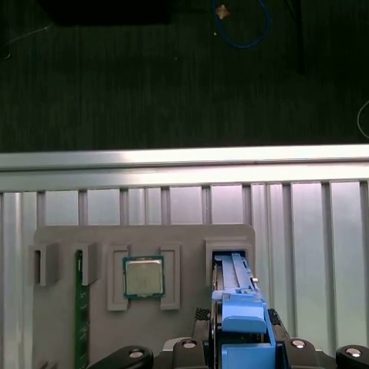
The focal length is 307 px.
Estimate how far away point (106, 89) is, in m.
1.109
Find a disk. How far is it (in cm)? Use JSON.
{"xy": [241, 324], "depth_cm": 12.2}
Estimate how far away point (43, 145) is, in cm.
109.2
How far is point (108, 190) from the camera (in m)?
0.292
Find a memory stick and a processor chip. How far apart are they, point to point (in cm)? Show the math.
Memory stick: pixel (78, 309), depth ≈ 26.0 cm
Processor chip: pixel (142, 276), depth ≈ 27.0 cm
Difference in the image plane ≈ 5.9 cm
Depth difference = 27.0 - 26.0 = 1.0 cm
Total distance = sqrt(difference in the image plane^2 + depth difference^2) = sqrt(5.9^2 + 1.0^2) = 6.0 cm
